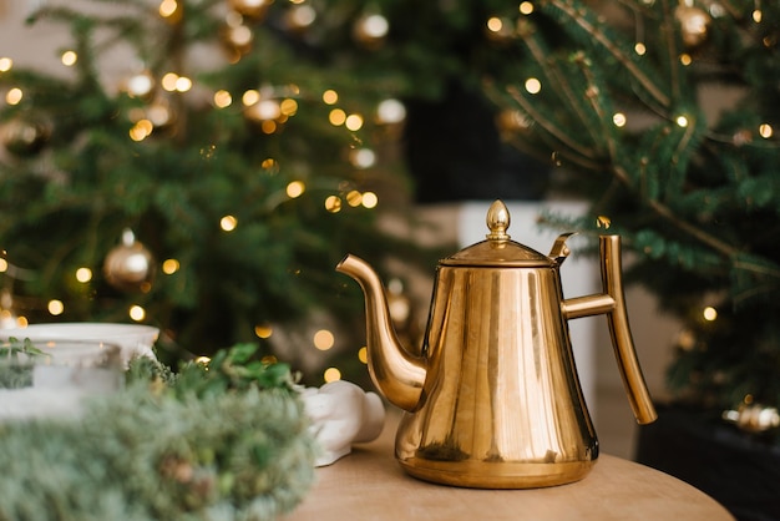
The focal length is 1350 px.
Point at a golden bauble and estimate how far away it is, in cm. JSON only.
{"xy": [130, 266], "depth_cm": 157.3}
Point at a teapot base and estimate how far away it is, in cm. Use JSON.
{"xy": [496, 473], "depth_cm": 89.6}
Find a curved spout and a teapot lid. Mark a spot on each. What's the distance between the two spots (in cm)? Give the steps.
Curved spout: pixel (385, 342), depth ≈ 96.8 cm
Teapot lid: pixel (499, 246), depth ≈ 95.3 cm
Difference in the image plane ≈ 10.5 cm
Depth difference = 96.8 − 95.3 = 1.5 cm
Total distance = √(difference in the image plane² + depth difference²) = √(10.5² + 1.5²) = 10.6 cm
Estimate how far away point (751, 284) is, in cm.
138.2
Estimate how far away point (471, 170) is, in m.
2.164
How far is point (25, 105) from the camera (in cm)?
172.1
